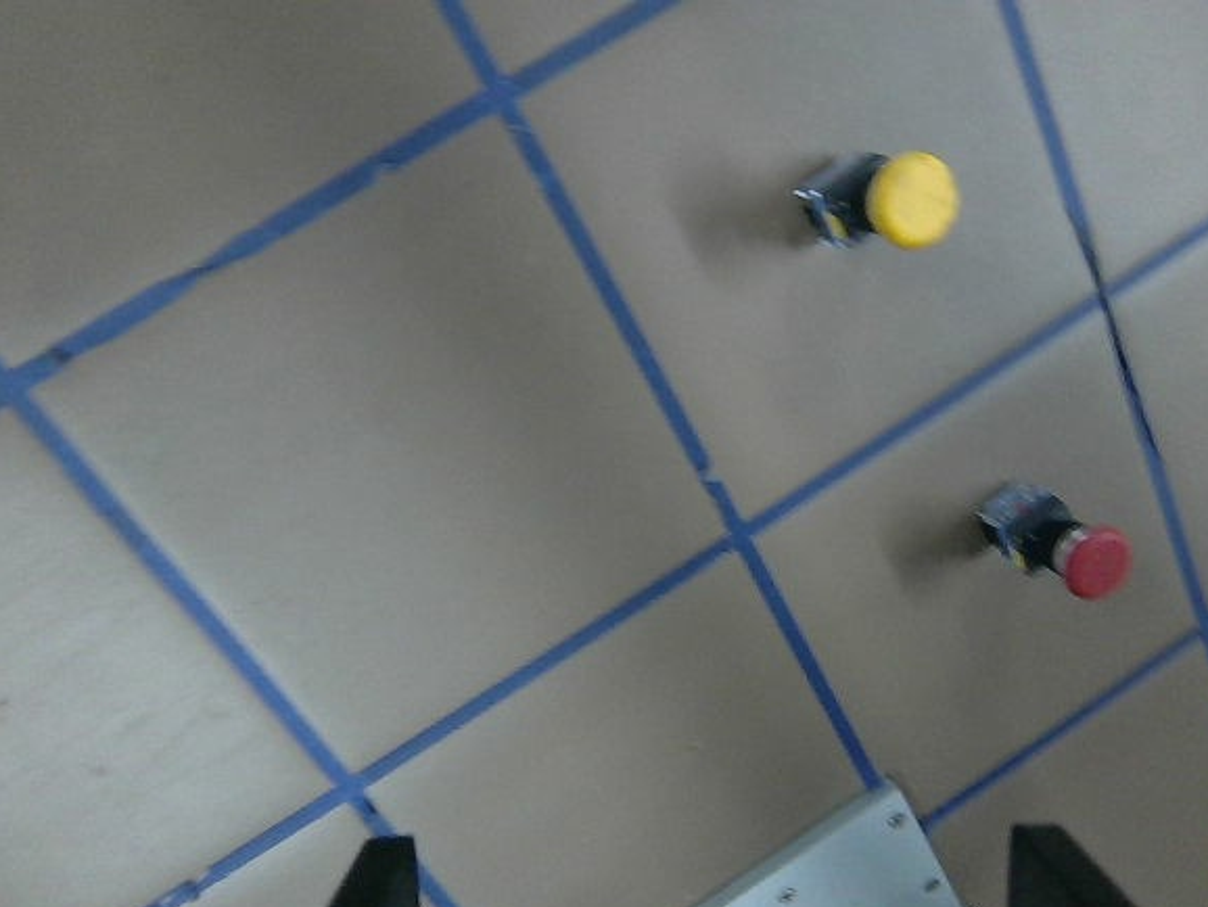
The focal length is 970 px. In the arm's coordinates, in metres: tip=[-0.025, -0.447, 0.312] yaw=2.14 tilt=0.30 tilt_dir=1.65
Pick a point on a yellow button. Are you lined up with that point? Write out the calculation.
Yellow button: at (912, 203)
Where the gripper would land: (481, 464)
Error right in the image ≈ 0.175 m
Error up in the image ≈ 0.111 m
Image right, in the arm's axes = (cos(yaw), sin(yaw)) = (cos(2.14), sin(2.14)) = (-0.539, 0.842)
Image up, in the arm's axes = (-sin(yaw), cos(yaw)) = (-0.842, -0.539)
Move = error right × image right + error up × image up = 0.175 × (-0.539, 0.842) + 0.111 × (-0.842, -0.539) = (-0.188, 0.088) m
New position = tip + move = (-0.025, -0.447) + (-0.188, 0.088) = (-0.213, -0.359) m
Distance to move = √((-0.188)² + 0.088²) = 0.208 m
Lined up (within 0.02 m)? 0.208 ≥ 0.02, so no
